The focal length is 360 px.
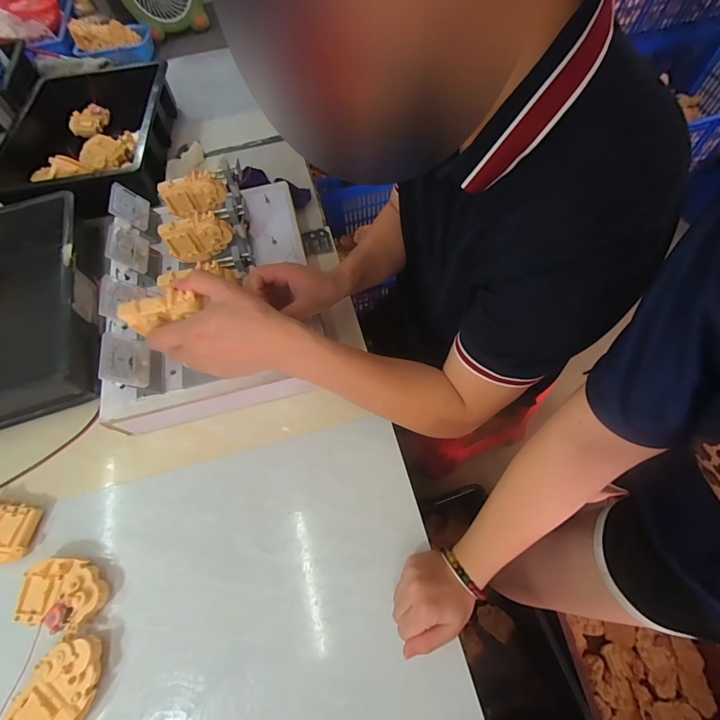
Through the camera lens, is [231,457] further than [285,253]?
No

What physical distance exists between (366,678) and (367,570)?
105mm

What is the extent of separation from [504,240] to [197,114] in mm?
1008

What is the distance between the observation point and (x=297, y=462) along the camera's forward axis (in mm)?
514

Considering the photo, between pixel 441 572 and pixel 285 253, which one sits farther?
pixel 285 253

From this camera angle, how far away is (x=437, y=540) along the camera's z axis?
42.14 inches

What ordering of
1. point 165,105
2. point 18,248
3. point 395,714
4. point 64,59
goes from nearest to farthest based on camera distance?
point 395,714 < point 18,248 < point 165,105 < point 64,59

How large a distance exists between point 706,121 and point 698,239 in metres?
1.80

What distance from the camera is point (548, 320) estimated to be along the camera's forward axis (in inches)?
14.13

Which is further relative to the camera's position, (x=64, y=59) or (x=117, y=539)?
(x=64, y=59)

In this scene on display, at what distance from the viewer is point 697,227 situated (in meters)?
0.20

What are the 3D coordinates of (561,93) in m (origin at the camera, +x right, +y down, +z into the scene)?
(0.159, -0.210, 0.284)

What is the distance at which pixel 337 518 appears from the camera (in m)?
0.48

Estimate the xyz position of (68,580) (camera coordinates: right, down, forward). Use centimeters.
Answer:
(-35.2, 26.5, 43.5)

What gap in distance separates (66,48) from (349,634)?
158.9 cm

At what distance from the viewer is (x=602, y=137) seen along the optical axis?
0.934ft

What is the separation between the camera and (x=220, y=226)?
541 mm

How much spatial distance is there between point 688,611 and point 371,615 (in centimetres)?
36.5

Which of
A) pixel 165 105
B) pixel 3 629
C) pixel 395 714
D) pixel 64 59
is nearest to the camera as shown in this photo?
pixel 395 714

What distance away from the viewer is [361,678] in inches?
15.94

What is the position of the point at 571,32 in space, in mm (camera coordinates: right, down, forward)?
(158, -245, 270)

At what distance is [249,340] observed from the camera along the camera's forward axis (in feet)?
1.21

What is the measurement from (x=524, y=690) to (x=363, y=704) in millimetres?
769
